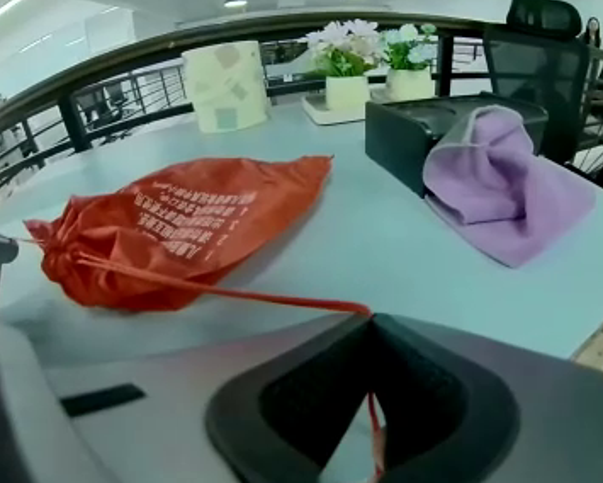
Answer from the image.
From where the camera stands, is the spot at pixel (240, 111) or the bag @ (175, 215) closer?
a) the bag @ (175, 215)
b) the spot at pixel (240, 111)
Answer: a
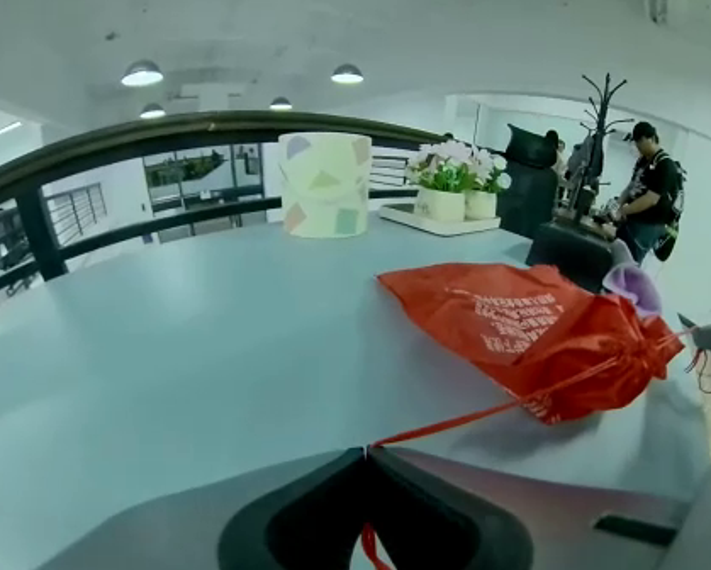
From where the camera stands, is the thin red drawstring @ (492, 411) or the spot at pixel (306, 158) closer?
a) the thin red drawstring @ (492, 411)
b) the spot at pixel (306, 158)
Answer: a
